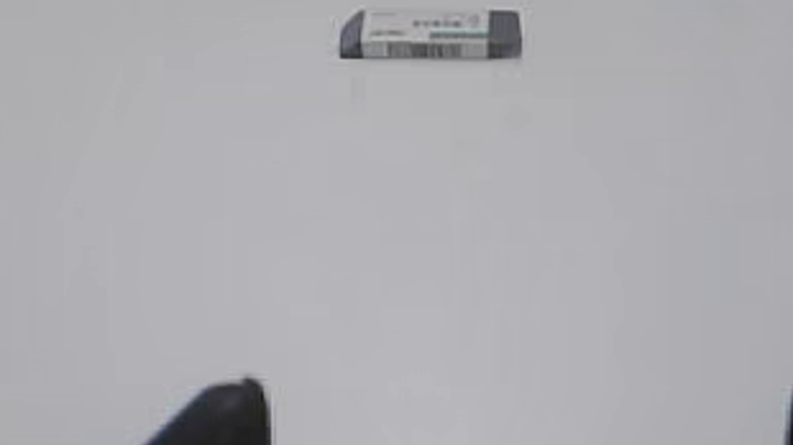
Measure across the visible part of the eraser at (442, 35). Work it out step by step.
Actual size: about 6.4 cm
Opposite edges: (341, 35), (520, 35)
Size in the image = 520 - 341 = 179 px
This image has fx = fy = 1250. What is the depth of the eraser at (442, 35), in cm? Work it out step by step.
Depth = focal length * actual size / size in the image = 1250 * 6.4 / 179 = 44.7 cm
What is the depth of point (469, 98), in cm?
43.5
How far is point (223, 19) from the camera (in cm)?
46.1
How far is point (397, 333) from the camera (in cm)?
38.1
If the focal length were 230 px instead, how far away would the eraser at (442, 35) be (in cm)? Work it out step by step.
Depth = focal length * actual size / size in the image = 230 * 6.4 / 179 = 8.2 cm
